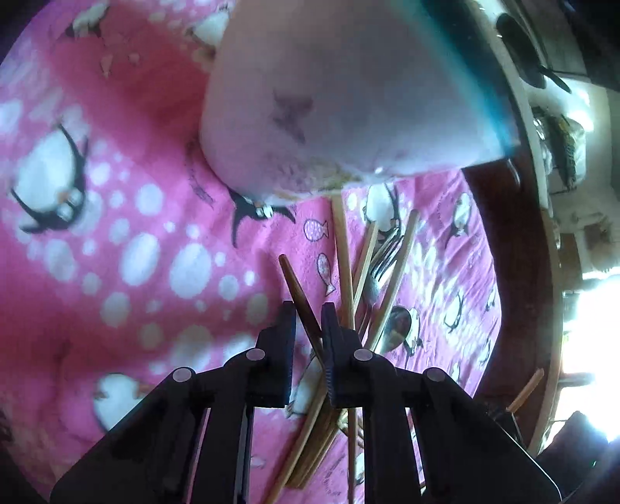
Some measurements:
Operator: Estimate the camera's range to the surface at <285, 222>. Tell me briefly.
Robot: 13.1cm or so.
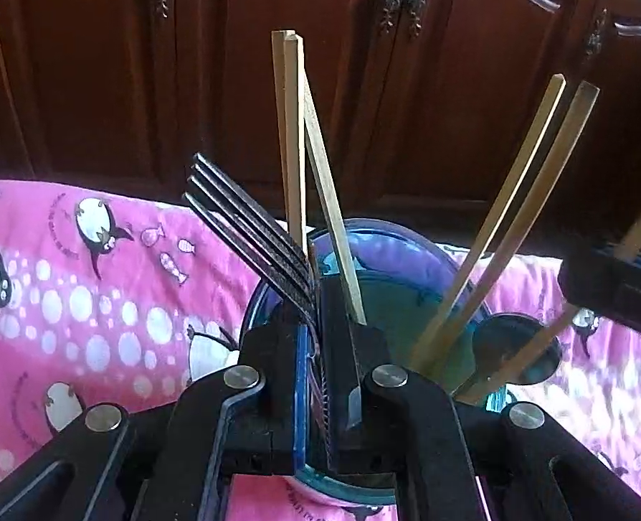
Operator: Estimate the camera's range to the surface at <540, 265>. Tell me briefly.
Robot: 32.1cm or so.
